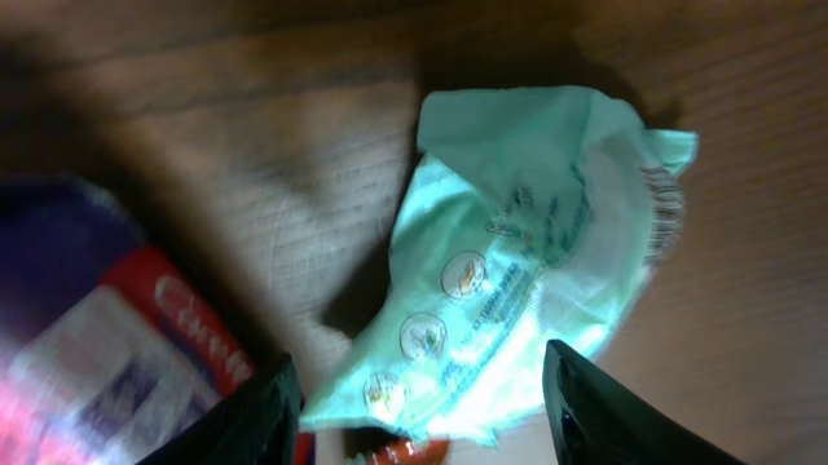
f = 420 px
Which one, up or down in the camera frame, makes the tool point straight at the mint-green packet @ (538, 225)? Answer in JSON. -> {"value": "up"}
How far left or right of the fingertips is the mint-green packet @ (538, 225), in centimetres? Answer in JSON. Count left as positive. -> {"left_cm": -3.1}
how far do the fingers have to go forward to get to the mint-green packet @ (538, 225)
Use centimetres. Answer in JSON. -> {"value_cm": 2.0}
